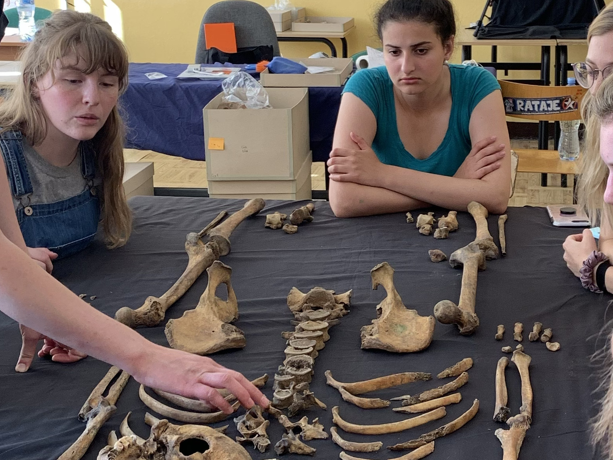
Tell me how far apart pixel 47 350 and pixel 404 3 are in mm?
1777

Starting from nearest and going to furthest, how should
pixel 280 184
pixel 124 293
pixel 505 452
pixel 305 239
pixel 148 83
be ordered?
pixel 505 452
pixel 124 293
pixel 305 239
pixel 280 184
pixel 148 83

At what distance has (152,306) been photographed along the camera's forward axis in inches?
70.3

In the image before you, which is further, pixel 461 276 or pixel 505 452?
pixel 461 276

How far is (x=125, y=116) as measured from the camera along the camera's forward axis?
2.96 meters

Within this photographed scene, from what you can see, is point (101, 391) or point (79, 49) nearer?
point (101, 391)

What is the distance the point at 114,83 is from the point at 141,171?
148 centimetres

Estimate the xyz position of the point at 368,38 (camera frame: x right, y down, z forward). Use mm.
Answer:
(656, -2021, 7859)

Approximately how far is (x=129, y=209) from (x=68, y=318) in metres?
1.20

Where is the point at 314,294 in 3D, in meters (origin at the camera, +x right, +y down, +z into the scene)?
(0.02, 0.16, 1.82)

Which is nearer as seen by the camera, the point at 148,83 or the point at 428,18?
the point at 428,18

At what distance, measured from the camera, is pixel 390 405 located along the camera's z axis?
1.44m

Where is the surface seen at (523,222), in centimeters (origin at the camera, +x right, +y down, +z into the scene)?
(72, -3, 249)

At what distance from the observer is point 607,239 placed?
2.05m

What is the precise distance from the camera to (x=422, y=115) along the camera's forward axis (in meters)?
2.87

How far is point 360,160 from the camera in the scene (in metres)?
2.64

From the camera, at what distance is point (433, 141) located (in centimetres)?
285

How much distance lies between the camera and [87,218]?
2.33 meters

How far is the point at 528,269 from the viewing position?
2083mm

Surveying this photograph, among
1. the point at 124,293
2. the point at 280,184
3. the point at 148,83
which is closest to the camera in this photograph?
the point at 124,293

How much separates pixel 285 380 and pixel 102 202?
1.18m

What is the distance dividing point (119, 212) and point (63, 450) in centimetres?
114

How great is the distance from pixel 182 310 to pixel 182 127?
9.78 ft
